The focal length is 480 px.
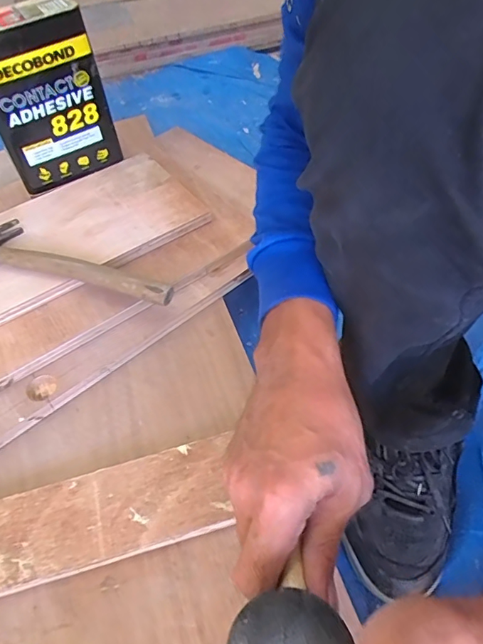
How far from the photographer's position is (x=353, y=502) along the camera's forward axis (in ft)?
0.914

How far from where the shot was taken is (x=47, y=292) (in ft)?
1.948

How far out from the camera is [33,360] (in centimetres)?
55.0

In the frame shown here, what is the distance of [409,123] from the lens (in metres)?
0.172

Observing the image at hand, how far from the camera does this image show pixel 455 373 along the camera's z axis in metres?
0.446

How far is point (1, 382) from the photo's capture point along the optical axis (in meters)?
0.538

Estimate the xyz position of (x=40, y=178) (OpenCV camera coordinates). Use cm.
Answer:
(-31.1, -22.2, 71.4)

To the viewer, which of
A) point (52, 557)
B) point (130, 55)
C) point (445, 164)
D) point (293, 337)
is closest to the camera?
point (445, 164)

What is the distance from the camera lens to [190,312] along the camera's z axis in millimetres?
609

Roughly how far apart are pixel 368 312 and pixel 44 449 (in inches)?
15.61

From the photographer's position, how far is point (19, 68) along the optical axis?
59.3 cm

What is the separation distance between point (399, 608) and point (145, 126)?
96.8cm

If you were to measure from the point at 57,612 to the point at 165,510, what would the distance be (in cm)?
12.1

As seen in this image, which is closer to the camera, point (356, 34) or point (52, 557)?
point (356, 34)

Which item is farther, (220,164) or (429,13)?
(220,164)

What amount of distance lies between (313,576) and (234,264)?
17.04 inches

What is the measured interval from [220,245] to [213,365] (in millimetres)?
172

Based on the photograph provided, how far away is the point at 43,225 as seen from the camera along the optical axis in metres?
0.672

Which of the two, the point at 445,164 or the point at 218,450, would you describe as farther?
the point at 218,450

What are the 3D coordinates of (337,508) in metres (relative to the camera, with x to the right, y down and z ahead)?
(0.053, 0.104, 0.277)

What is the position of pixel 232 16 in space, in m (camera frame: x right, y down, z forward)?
(-0.025, -0.827, 1.256)

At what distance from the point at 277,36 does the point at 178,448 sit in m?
1.254

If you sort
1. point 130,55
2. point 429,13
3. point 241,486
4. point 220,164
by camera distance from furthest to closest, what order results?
point 130,55
point 220,164
point 241,486
point 429,13
